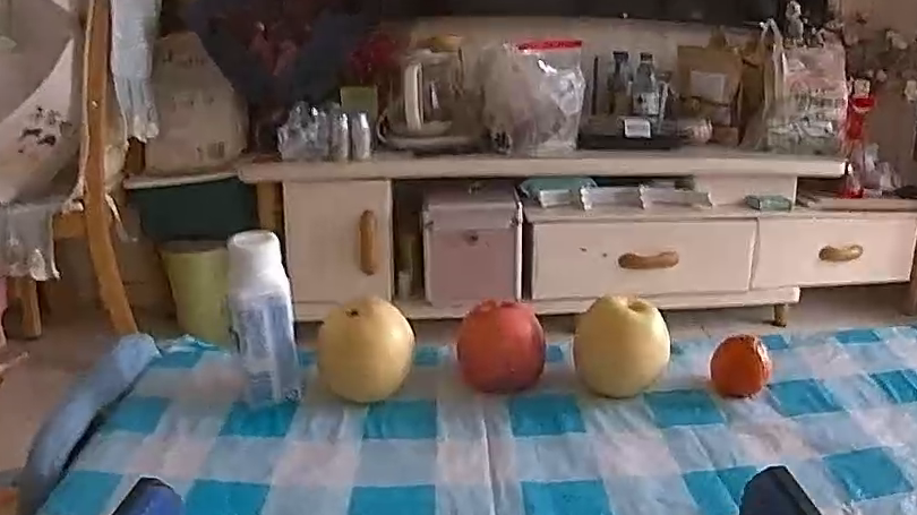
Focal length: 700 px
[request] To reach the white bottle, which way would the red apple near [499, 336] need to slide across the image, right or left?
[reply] Left.
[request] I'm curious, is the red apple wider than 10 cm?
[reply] No.
